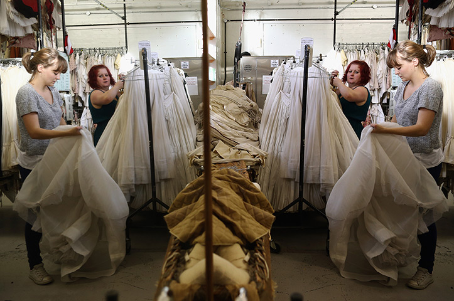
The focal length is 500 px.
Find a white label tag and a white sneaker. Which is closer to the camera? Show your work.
White label tag: at (303, 47), depth ≈ 453.0 cm
White sneaker: at (421, 279), depth ≈ 377.1 cm
Compare the depths: 377.1 < 453.0
Answer: white sneaker
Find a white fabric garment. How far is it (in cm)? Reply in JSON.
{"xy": [381, 209], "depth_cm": 387.3}
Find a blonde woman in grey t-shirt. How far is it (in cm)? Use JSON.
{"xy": [418, 129], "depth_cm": 374.2}
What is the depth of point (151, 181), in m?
3.261
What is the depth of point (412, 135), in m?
3.765
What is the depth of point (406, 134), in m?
3.763
